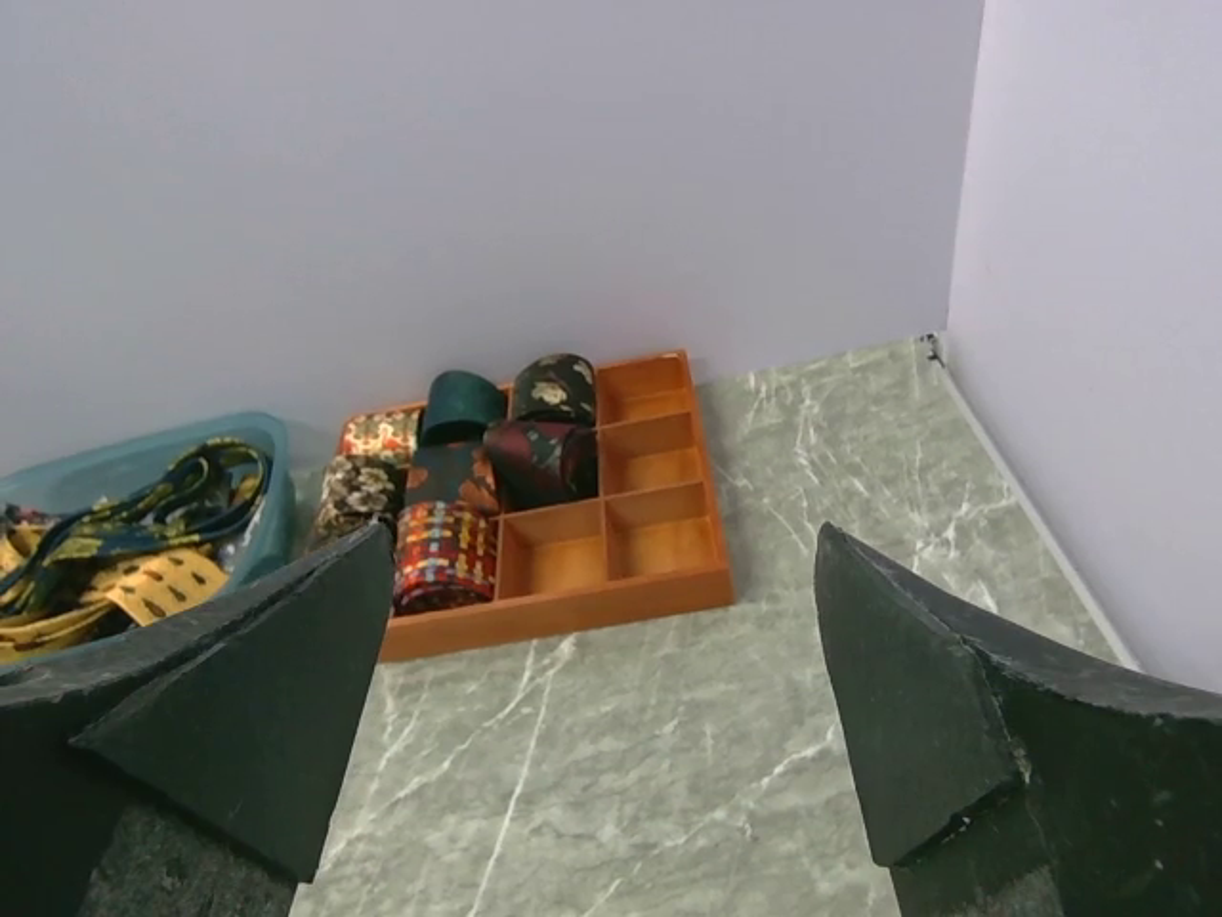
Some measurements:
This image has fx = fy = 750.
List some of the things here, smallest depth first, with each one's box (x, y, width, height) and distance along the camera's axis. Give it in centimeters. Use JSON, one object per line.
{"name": "rolled patterned necktie", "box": [393, 501, 105, 114], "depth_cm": 55.4}
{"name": "rolled patterned necktie", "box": [485, 420, 113, 90], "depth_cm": 59.0}
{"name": "rolled patterned necktie", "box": [403, 441, 97, 75], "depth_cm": 61.2}
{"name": "wooden compartment box", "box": [380, 352, 353, 309], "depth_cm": 61.9}
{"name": "rolled patterned necktie", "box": [309, 455, 96, 93], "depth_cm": 62.3}
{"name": "rolled patterned necktie", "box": [0, 529, 227, 136], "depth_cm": 62.9}
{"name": "rolled patterned necktie", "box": [512, 353, 84, 75], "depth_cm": 67.0}
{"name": "rolled patterned necktie", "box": [418, 371, 90, 76], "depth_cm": 68.0}
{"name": "rolled patterned necktie", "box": [340, 409, 82, 57], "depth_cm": 68.7}
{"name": "blue plastic bin", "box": [0, 413, 294, 181], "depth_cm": 74.4}

